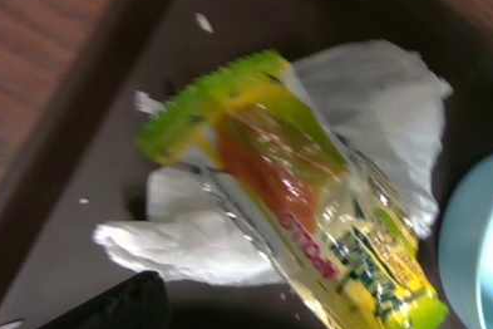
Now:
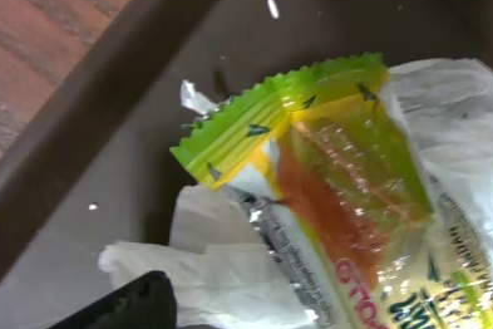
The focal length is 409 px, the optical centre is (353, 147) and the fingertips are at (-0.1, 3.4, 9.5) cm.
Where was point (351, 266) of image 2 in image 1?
[292, 216]
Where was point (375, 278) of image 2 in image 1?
[314, 223]
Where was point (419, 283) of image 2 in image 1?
[349, 222]
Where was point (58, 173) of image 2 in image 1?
[52, 178]
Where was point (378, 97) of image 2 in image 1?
[284, 82]
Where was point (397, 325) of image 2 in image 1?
[338, 258]
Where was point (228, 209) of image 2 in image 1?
[189, 184]
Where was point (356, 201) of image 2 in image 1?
[285, 164]
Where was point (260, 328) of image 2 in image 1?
[229, 274]
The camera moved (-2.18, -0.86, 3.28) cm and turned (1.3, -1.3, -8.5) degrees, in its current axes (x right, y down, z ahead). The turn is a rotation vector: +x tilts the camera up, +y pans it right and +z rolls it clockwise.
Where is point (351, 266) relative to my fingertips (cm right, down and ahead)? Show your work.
Match in image 1: (292, 216)
Lens distortion: small
With the camera's turn undone = (292, 216) rotated by (-1.3, 1.3, 8.5) degrees = (291, 216)
Disparity in x = 291 - 351 = -60 px
Pixels from centre = 291 - 353 = -62 px
Depth = (focal length * move right - pixels from centre * move ahead) / disparity = (409 * (-2.18) - (-62) * 3.28) / (-60) = (-891.62 - (-203.36)) / (-60) = -688.26 / (-60) = 11.5 cm
Right of the camera = (x - centre x) * depth / focal length = (351 - 353) * 11.5 / 409 = -0.1 cm
Down from the camera = (y - centre y) * depth / focal length = (266 - 147) * 11.5 / 409 = 3.3 cm
Offset = (right, down, depth) - fingertips = (-0.1, 3.3, 11.5) - (-0.1, 3.4, 9.5) = (0.0, -0.1, 2.0) cm
Between the fingers? no
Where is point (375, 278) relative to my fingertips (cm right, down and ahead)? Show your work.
Match in image 1: (314, 223)
Lens distortion: small
With the camera's turn undone = (314, 223) rotated by (-1.3, 1.3, 8.5) degrees = (312, 226)
Disparity in x = 312 - 375 = -63 px
Pixels from centre = 312 - 353 = -41 px
Depth = (focal length * move right - pixels from centre * move ahead) / disparity = (409 * (-2.18) - (-41) * 3.28) / (-63) = (-891.62 - (-134.48)) / (-63) = -757.14 / (-63) = 12.0 cm
Right of the camera = (x - centre x) * depth / focal length = (375 - 353) * 12.0 / 409 = 0.6 cm
Down from the camera = (y - centre y) * depth / focal length = (278 - 147) * 12.0 / 409 = 3.8 cm
Offset = (right, down, depth) - fingertips = (0.6, 3.8, 12.0) - (-0.1, 3.4, 9.5) = (0.7, 0.4, 2.5) cm
Between the fingers? no
